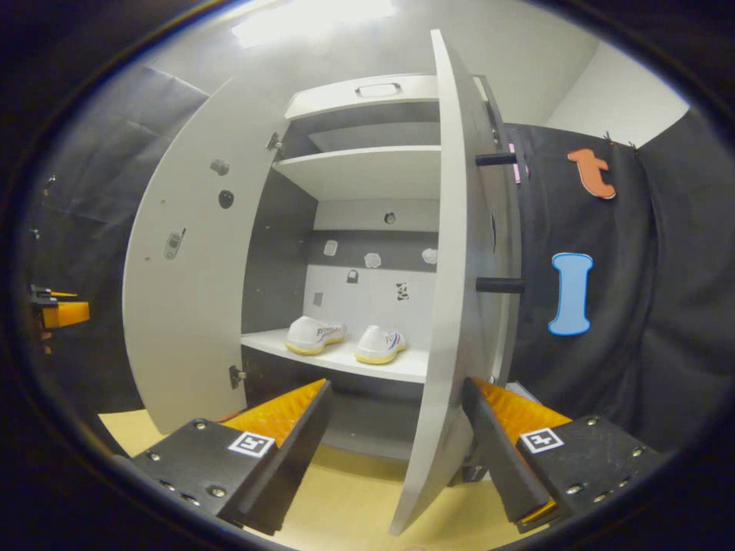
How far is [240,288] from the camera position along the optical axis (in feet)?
1.454

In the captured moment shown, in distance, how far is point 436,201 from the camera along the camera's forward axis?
62.2cm

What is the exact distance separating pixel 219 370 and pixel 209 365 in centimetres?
2.9

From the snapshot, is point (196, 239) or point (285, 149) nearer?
point (196, 239)

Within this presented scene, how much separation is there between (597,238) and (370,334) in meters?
0.824

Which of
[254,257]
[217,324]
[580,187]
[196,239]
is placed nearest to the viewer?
[196,239]

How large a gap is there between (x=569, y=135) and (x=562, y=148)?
14.7cm

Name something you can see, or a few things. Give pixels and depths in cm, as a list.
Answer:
- shoes (314, 337): 39.2 cm
- shoe cabinet (363, 172): 51.1 cm

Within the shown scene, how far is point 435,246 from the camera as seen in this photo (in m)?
0.612

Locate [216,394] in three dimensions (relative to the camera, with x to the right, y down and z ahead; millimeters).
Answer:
(-293, 246, 346)

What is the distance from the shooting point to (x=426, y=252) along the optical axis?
2.021 feet

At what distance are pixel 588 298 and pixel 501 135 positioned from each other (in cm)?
64.2

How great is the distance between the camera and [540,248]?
2.085 ft

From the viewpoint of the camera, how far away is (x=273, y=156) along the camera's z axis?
475 millimetres

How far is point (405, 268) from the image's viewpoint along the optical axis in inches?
24.75

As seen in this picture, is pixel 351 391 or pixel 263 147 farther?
pixel 351 391

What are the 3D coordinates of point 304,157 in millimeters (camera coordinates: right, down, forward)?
(-145, -293, 470)

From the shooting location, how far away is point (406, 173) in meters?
0.493
